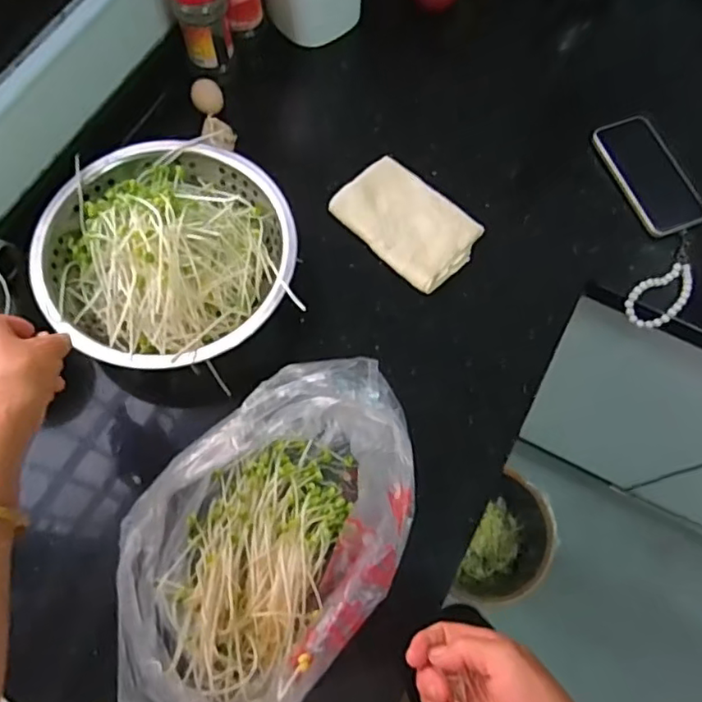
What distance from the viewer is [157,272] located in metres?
0.580

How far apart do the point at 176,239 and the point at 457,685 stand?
18.30 inches

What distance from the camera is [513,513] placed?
3.986 feet

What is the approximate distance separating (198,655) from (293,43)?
75.9 centimetres

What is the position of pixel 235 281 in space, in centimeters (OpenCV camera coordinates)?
(-12.7, -7.6, 65.8)

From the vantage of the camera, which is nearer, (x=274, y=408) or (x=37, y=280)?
(x=274, y=408)

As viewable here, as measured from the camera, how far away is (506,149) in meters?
0.785

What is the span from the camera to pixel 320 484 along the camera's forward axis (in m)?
0.591

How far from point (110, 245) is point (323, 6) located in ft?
1.445

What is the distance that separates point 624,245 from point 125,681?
702mm

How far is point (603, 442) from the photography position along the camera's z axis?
5.175 feet

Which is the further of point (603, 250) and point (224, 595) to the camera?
point (603, 250)

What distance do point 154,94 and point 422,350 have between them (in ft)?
1.609

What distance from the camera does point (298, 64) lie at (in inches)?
33.30

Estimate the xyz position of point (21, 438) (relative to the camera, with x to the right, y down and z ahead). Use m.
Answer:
(-0.223, 0.060, 0.404)

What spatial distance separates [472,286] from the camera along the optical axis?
0.694 m

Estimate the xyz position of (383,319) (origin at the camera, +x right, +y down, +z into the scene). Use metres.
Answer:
(0.037, -0.035, 0.680)

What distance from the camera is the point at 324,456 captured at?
24.05 inches

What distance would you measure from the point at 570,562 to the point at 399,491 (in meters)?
1.108

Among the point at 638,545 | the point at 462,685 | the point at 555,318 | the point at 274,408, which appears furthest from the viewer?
the point at 638,545

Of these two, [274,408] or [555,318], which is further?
[555,318]

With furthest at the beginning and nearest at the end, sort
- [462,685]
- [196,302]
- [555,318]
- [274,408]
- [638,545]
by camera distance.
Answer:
[638,545]
[555,318]
[196,302]
[274,408]
[462,685]

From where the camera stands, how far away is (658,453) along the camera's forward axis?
1.468 meters
